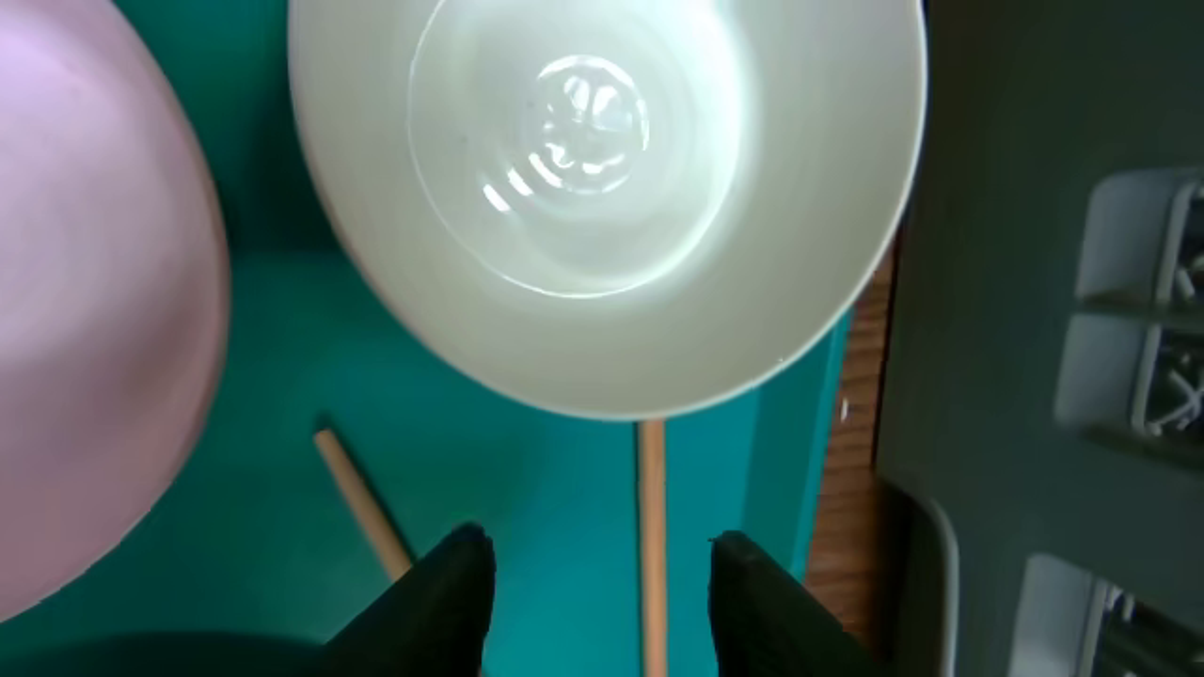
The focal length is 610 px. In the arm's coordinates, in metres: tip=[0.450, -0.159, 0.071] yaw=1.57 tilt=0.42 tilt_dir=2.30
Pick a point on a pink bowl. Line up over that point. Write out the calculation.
Pink bowl: pixel (95, 339)
Spot straight below the gripper: (514, 419)
Offset right in the picture ≈ -0.090 m
Offset up in the picture ≈ 0.026 m
Picture right, in the arm's axes = (cos(yaw), sin(yaw)) = (cos(1.57), sin(1.57)) = (0.001, 1.000)
Picture up, in the arm's axes = (-sin(yaw), cos(yaw)) = (-1.000, 0.001)
Move = offset right × picture right + offset up × picture up = -0.090 × (0.001, 1.000) + 0.026 × (-1.000, 0.001) = (-0.026, -0.090) m
Goal = tip + move = (0.450, -0.159) + (-0.026, -0.090) = (0.424, -0.249) m
Distance to move = √((-0.026)² + (-0.090)²) = 0.094 m
Lined up already (within 0.02 m)? 0.094 ≥ 0.02, so no
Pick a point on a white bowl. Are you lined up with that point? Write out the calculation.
White bowl: pixel (602, 188)
Spot straight below the gripper: (514, 419)
Offset right in the picture ≈ 0.022 m
Offset up in the picture ≈ 0.060 m
Picture right, in the arm's axes = (cos(yaw), sin(yaw)) = (cos(1.57), sin(1.57)) = (0.001, 1.000)
Picture up, in the arm's axes = (-sin(yaw), cos(yaw)) = (-1.000, 0.001)
Move = offset right × picture right + offset up × picture up = 0.022 × (0.001, 1.000) + 0.060 × (-1.000, 0.001) = (-0.060, 0.022) m
Goal = tip + move = (0.450, -0.159) + (-0.060, 0.022) = (0.390, -0.137) m
Distance to move = √((-0.060)² + 0.022²) = 0.064 m
Lined up (within 0.02 m)? 0.064 ≥ 0.02, so no
